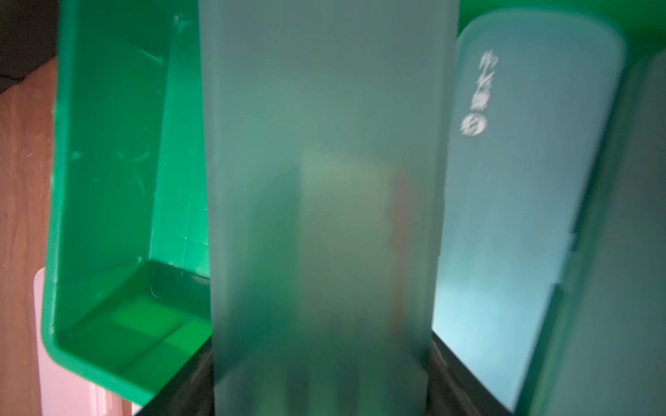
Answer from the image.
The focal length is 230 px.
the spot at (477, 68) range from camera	12.2 cm.
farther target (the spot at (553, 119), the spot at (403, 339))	The spot at (553, 119).
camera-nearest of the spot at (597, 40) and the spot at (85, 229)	The spot at (597, 40).
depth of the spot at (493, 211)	12.2 cm.
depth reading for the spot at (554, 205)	11.6 cm.
